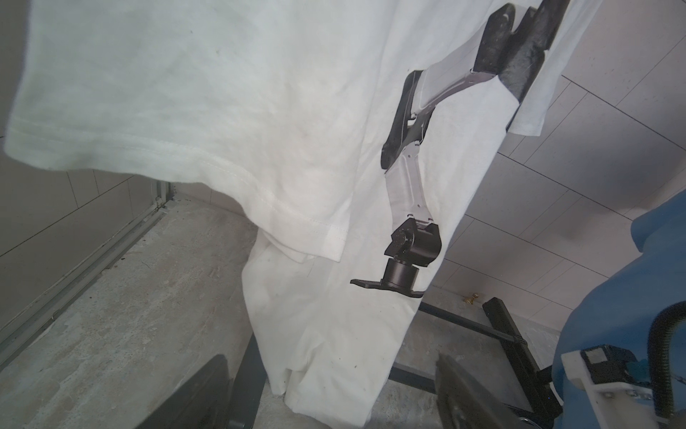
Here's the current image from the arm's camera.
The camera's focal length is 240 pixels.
Prompt: what's the real distance the spot at (397,160) to the spot at (212,132)
Response: 15.6 centimetres

Prompt: How far away from the viewer does the spot at (397,160) sit?
Response: 22.2 centimetres

Prompt: Range to the spot at (212,132)?
Response: 12.4 centimetres

Prompt: Looking at this photo, what's the depth of the spot at (568,329)?
Response: 43.5 centimetres

